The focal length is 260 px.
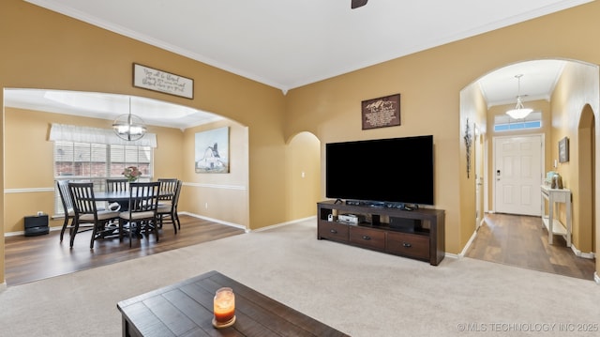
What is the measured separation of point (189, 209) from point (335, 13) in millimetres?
6045

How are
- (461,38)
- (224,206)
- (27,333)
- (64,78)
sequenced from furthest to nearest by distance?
(224,206)
(461,38)
(64,78)
(27,333)

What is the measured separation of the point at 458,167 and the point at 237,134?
13.9 feet

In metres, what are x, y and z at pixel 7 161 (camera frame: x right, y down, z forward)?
(-5.47, -0.12, 4.88)

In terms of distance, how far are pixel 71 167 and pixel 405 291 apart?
22.3ft

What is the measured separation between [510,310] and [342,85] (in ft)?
12.3

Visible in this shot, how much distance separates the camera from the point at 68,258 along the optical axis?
3.51m

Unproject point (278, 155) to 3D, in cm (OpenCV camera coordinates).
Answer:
(-45, -28, 554)

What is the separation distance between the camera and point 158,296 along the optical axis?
5.52 ft

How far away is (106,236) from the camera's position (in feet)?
15.4

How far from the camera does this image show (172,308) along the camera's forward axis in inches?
60.5

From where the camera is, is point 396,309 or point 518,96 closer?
point 396,309

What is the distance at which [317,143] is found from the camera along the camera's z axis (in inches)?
256

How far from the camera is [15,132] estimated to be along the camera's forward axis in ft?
16.3

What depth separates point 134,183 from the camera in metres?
4.14

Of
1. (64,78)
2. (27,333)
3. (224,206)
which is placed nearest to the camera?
(27,333)

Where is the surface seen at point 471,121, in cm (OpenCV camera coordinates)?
(281, -77, 428)

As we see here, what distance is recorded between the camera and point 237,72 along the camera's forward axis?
468 centimetres

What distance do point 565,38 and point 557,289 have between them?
261cm

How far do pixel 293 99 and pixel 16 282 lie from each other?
4.77 meters

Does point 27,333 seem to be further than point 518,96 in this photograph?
No

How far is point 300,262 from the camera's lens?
3.38m
